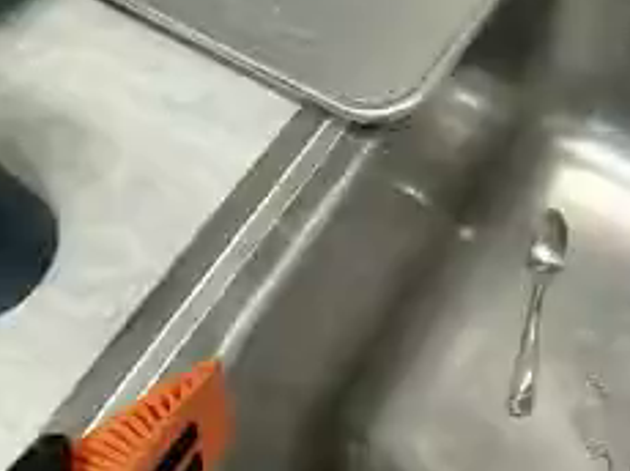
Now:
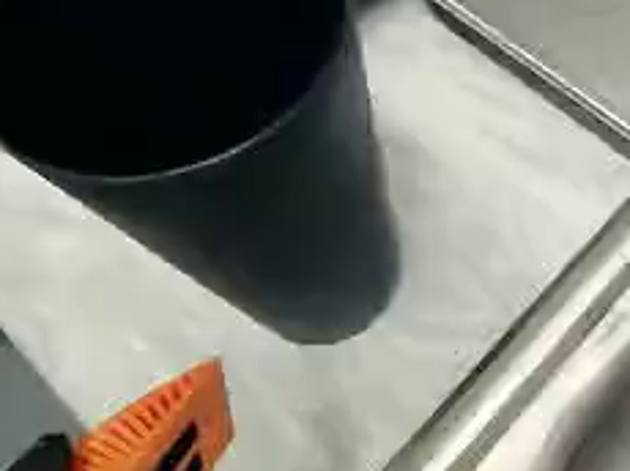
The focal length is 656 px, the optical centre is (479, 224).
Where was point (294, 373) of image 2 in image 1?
out of view
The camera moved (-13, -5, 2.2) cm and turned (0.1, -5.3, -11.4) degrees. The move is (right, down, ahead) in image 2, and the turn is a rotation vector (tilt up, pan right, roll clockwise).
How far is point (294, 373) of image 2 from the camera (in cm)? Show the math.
Match in image 1: out of view, so can't triangulate
Depth by eye ~ 28.6 cm
